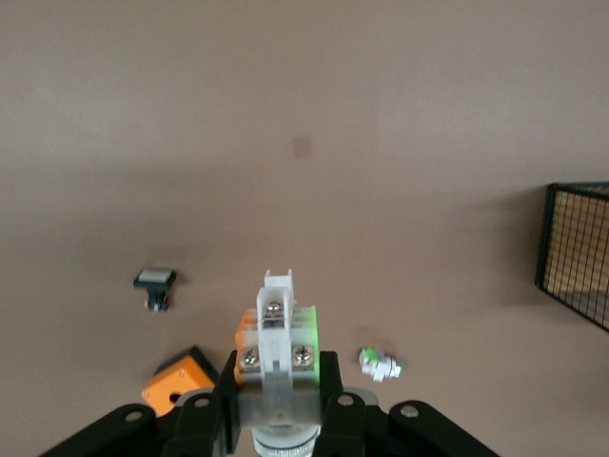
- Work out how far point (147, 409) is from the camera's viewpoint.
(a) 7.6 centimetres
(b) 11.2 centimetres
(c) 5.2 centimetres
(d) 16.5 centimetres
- b
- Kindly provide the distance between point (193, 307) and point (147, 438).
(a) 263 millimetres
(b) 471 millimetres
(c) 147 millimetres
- b
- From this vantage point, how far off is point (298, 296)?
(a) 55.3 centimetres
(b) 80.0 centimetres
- a
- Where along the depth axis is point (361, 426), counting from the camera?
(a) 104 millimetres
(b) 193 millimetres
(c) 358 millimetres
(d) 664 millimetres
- a
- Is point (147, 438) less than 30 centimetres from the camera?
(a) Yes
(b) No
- a
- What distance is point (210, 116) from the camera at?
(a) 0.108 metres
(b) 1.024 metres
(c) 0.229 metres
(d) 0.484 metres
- d
